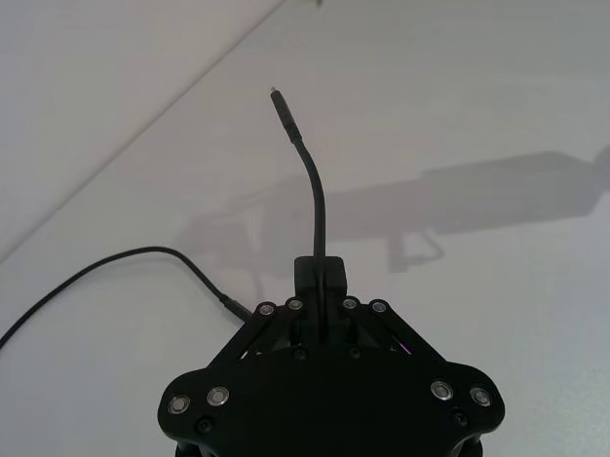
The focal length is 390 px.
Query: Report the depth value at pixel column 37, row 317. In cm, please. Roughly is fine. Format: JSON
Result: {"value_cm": 29}
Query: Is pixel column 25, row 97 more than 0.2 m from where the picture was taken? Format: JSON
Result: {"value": true}
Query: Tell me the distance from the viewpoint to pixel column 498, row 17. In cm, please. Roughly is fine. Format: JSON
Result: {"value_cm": 55}
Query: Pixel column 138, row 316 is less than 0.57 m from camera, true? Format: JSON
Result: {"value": true}
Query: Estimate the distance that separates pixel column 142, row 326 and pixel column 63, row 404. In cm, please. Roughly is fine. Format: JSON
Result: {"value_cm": 6}
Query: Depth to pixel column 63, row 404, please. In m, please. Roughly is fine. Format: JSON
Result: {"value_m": 0.24}
